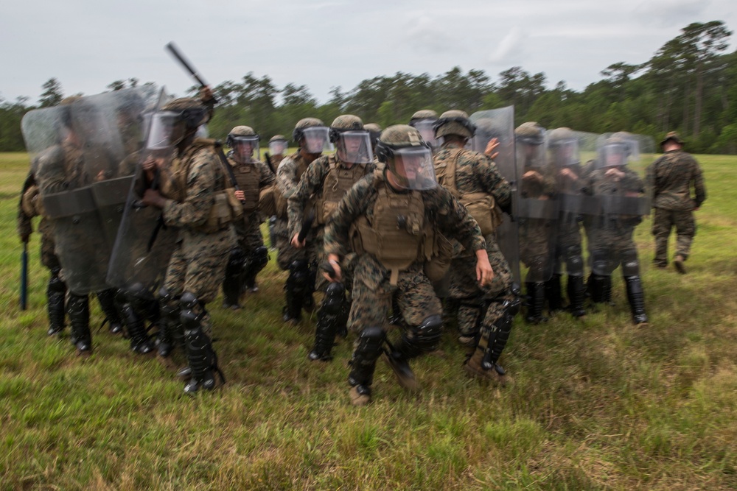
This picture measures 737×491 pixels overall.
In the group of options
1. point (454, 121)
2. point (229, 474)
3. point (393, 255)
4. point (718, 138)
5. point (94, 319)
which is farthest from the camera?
point (718, 138)

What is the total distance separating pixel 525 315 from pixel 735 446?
281cm

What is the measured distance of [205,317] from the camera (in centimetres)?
438

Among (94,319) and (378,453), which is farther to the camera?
(94,319)

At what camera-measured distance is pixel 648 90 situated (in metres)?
48.1

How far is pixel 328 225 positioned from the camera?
13.9 feet

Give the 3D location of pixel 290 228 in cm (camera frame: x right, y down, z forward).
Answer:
(-76, -17, 554)

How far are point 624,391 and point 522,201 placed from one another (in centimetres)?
199

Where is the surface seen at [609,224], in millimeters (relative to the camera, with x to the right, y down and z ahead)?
(2441, -217, 5742)

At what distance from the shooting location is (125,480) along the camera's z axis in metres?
3.16

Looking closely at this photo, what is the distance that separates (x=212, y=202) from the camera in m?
4.24

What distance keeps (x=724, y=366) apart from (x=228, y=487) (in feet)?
13.6

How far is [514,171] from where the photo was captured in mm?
5168

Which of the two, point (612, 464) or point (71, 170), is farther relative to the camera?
point (71, 170)

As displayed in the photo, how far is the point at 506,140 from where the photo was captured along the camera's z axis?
5168 millimetres

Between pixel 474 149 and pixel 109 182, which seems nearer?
pixel 109 182

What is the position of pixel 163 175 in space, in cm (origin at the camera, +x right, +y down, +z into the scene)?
(-156, -53, 431)

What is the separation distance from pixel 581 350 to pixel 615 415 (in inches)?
49.0

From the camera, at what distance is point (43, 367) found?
4.60m

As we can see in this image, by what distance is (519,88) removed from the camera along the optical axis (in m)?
46.0

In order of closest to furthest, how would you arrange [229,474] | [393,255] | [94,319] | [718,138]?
[229,474]
[393,255]
[94,319]
[718,138]

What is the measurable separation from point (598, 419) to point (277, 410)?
7.44 feet

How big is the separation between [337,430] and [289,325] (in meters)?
2.43
